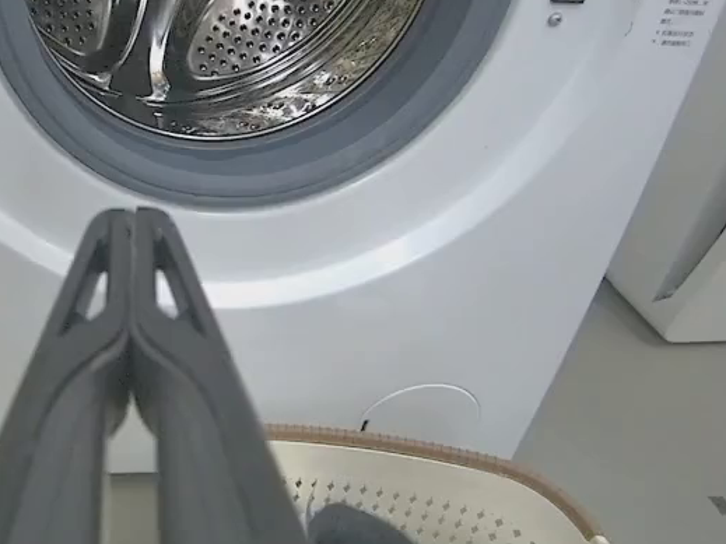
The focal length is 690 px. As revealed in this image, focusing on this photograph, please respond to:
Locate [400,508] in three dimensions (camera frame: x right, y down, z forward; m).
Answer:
(0.024, 0.188, 0.600)

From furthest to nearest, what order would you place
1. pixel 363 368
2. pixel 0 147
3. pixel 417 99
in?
pixel 363 368 → pixel 417 99 → pixel 0 147

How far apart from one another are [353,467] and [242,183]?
245 millimetres

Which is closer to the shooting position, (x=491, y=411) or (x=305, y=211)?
(x=305, y=211)

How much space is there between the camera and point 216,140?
1.665 ft

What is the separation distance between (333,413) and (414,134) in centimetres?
26.5

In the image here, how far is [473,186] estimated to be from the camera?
55.1 cm

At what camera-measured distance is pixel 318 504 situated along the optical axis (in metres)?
0.584

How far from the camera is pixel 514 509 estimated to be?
0.592m

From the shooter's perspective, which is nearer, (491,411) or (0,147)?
(0,147)

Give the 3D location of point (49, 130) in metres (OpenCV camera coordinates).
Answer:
(-0.206, -0.093, 0.420)

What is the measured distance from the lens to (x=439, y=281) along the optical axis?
1.895 ft

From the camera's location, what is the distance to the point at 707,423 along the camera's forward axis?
0.920 m

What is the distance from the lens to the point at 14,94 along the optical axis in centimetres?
40.1

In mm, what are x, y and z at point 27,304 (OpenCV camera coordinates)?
(-247, 29, 474)

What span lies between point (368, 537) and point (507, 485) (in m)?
0.119

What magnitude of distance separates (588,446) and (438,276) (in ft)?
1.212

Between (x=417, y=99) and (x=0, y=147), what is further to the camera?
(x=417, y=99)

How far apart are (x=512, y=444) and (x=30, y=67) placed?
568 mm

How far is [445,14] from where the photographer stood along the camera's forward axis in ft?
1.576

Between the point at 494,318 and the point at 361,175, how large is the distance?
0.583ft

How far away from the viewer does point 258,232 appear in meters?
0.520

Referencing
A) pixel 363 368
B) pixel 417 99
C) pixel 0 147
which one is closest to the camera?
pixel 0 147
